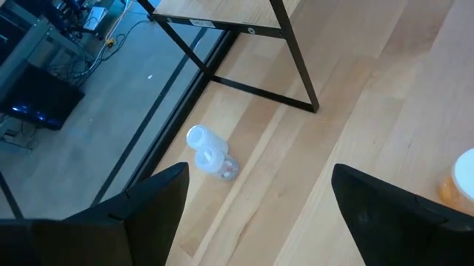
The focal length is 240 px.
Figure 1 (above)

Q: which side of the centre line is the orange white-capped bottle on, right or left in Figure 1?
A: Right
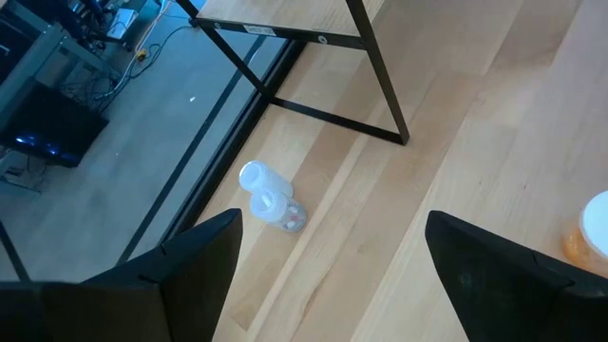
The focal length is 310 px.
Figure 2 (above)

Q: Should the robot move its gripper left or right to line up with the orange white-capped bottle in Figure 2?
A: Right
